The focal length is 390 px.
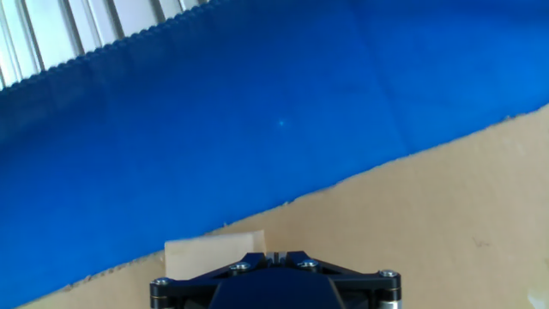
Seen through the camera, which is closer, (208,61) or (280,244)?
(280,244)

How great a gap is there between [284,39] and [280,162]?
105 mm

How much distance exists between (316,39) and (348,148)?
9.7cm

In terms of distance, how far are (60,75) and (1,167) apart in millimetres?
97

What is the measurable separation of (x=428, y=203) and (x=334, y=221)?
74 mm

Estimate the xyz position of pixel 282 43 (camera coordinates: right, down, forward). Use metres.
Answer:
(0.004, -0.100, 0.332)

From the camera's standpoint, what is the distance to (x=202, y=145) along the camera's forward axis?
1.082 ft

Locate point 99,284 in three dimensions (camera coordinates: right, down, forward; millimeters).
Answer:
(-148, 103, 323)

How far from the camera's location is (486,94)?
31.3cm

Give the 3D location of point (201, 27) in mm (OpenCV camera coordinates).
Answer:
(-67, -116, 339)

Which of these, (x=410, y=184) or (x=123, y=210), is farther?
(x=123, y=210)

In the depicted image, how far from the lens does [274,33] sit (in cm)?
33.3

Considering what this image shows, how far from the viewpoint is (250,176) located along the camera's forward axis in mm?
324

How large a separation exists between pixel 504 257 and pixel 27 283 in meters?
0.391

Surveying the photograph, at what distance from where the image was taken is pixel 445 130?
31.3cm

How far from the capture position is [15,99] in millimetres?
347

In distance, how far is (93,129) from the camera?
339 millimetres

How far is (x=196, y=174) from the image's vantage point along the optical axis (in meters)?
0.328

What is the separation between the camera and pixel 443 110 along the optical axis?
315 millimetres

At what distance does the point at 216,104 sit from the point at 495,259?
254 millimetres
